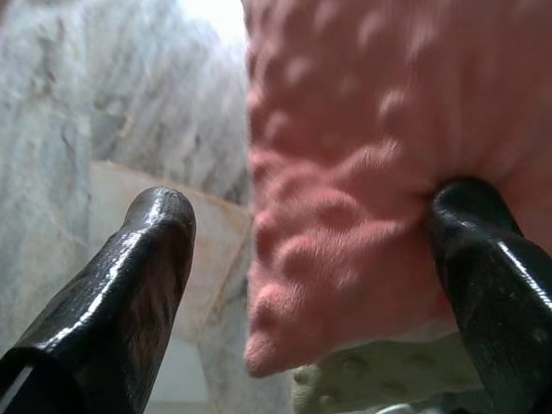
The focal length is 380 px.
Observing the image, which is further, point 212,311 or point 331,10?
point 212,311

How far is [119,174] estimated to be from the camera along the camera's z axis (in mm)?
697

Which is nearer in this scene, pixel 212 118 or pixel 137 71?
pixel 212 118

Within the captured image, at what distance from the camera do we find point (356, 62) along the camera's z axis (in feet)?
0.346

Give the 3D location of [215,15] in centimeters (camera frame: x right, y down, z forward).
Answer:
(-12.6, -40.3, 79.4)

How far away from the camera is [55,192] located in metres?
0.724

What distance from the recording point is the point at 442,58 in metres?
0.090

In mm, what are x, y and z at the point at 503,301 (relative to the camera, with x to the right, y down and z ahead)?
(40, 17, 66)

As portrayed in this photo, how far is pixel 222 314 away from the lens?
54.9 centimetres

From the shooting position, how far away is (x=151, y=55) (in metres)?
0.799

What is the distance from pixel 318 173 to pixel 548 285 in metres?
0.066

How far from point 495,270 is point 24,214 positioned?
83.0 centimetres

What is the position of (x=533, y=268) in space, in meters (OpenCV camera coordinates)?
(0.044, 0.010, 0.063)

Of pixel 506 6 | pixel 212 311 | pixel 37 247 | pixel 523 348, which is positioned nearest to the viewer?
pixel 523 348

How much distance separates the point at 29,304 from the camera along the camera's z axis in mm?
640

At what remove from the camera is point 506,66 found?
88 mm

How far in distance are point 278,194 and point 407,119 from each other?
0.044 m

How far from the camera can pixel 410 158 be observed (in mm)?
95

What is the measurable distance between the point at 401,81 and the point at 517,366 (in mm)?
68

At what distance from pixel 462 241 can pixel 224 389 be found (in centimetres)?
50.1

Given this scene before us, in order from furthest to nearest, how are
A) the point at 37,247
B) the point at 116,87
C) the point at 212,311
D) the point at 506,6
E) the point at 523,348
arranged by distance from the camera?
the point at 116,87, the point at 37,247, the point at 212,311, the point at 506,6, the point at 523,348

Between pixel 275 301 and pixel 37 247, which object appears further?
pixel 37 247

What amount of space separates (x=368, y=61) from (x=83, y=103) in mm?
835
